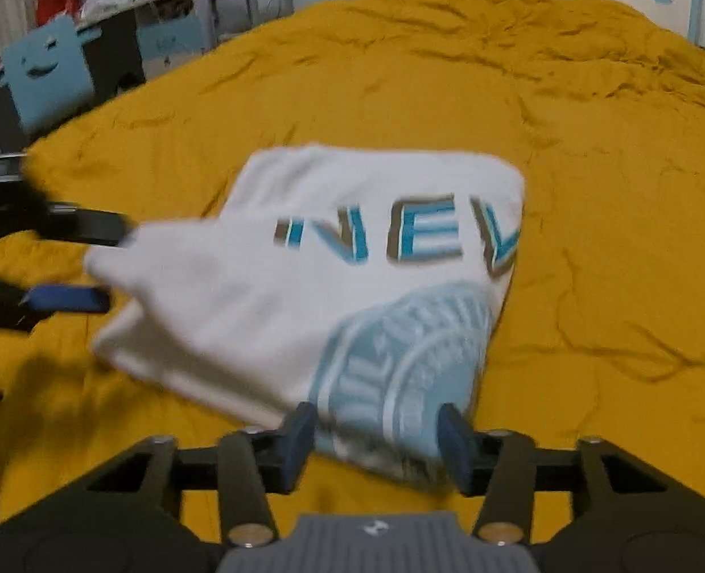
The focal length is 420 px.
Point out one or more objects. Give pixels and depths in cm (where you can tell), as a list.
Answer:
- yellow quilt (639,213): 35.6 cm
- white T-shirt (292,293)

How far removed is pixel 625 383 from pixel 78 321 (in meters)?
0.406

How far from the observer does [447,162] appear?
1.197ft

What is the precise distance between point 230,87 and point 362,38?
0.420 meters

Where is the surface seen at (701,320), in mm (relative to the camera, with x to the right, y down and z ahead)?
(271, 22, 247)

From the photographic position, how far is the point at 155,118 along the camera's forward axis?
0.622 meters

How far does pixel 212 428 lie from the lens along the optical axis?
22.7 cm

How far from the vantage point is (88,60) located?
1.668 metres

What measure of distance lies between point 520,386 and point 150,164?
0.490 metres

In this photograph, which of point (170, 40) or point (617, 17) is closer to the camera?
point (617, 17)

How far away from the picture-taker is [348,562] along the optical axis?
5.2 cm

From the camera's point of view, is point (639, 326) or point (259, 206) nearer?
point (639, 326)

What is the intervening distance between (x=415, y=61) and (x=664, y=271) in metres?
0.720

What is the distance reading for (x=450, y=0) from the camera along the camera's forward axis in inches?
41.77

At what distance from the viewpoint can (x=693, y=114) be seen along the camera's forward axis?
635mm

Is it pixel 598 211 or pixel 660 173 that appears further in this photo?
pixel 660 173

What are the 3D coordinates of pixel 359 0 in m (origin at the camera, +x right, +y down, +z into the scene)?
(0.005, -0.863, 1.066)

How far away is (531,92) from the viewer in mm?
631
